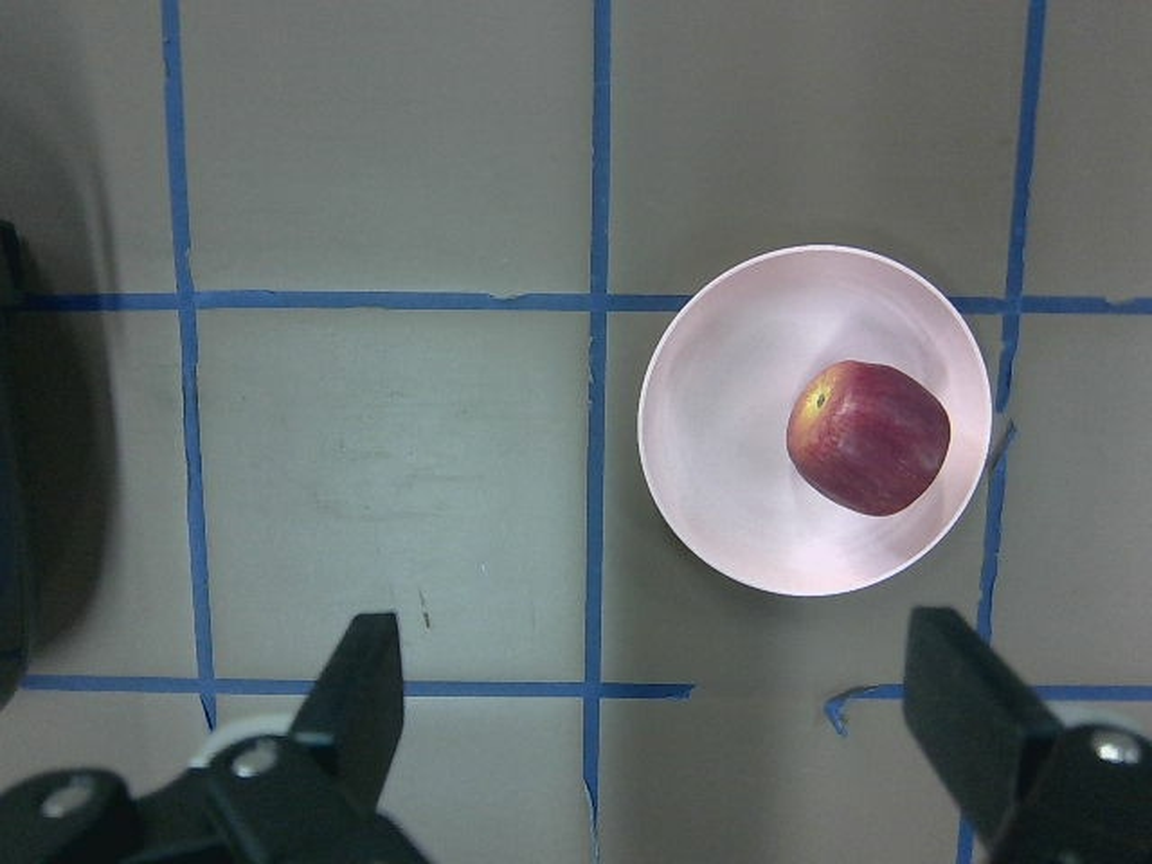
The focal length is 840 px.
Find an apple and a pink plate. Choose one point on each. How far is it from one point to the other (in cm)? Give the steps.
Apple: pixel (870, 432), depth ≈ 41.7 cm
Pink plate: pixel (798, 310), depth ≈ 48.2 cm
Gap in the image plane ≈ 7.2 cm
Depth gap = 48.2 - 41.7 = 6.5 cm
Distance = √(gap in the image plane² + depth gap²) = √(7.2² + 6.5²) = 9.7 cm
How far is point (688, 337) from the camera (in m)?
0.475
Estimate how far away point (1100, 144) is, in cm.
47.5
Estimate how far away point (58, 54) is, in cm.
46.6
